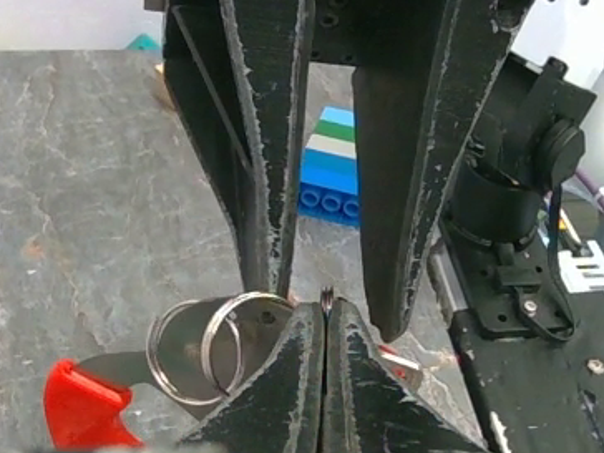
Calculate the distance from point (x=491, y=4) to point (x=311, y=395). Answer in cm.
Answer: roughly 8.6 cm
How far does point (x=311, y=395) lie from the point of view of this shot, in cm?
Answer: roughly 9.6 cm
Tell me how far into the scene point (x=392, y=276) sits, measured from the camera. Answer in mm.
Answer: roughly 164 mm
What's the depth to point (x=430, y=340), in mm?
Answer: roughly 456 mm
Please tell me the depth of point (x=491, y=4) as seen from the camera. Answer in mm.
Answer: roughly 139 mm
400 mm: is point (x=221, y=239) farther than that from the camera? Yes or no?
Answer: yes
